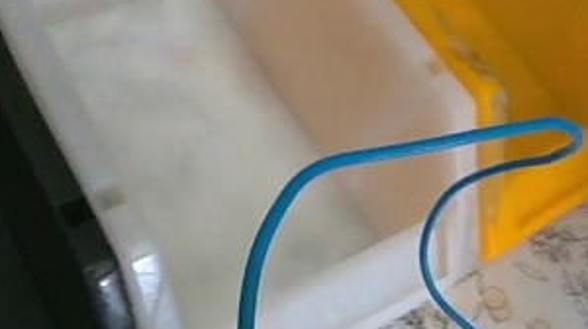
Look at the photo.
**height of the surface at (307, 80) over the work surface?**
1.0 inches

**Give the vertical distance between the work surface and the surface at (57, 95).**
3.1 inches

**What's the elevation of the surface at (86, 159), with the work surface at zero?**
3.2 inches

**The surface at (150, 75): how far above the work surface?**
0.0 inches

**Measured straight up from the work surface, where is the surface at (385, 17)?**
3.1 inches

